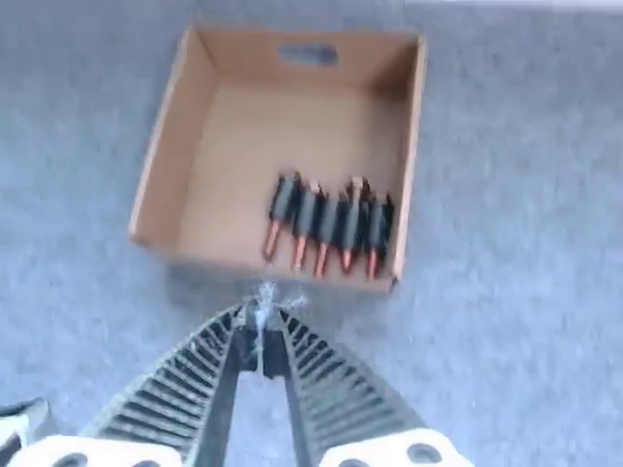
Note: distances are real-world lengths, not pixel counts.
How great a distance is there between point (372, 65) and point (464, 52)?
0.089 metres

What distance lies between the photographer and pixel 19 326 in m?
0.370

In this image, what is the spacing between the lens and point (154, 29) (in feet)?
1.468

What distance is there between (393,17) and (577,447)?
0.376 meters

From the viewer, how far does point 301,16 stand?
1.403ft

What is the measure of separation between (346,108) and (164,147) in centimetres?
16.0

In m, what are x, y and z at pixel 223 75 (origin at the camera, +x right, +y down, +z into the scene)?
(-0.076, -0.142, 0.412)

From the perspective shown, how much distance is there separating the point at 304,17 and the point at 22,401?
414 mm

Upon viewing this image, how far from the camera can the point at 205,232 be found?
0.372m

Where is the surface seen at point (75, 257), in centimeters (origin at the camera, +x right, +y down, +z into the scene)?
(-19.7, 2.5, 38.2)

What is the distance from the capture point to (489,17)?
1.314 feet

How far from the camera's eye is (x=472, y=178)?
1.165ft

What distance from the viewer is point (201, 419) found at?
0.085 m

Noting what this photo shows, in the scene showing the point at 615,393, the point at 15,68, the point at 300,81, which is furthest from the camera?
the point at 15,68

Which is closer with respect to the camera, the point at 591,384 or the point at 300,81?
the point at 591,384

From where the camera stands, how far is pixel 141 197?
30.9 cm

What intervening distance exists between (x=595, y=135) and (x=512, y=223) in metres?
0.101

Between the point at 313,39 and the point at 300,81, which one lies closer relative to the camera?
the point at 313,39

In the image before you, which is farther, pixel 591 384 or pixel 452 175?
pixel 452 175

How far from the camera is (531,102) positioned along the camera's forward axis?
14.51 inches

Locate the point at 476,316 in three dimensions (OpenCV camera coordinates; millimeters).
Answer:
(125, 65, 323)

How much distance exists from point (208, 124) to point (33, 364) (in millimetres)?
247

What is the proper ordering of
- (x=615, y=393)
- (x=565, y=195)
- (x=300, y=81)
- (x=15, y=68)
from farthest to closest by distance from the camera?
(x=15, y=68) > (x=300, y=81) > (x=565, y=195) > (x=615, y=393)
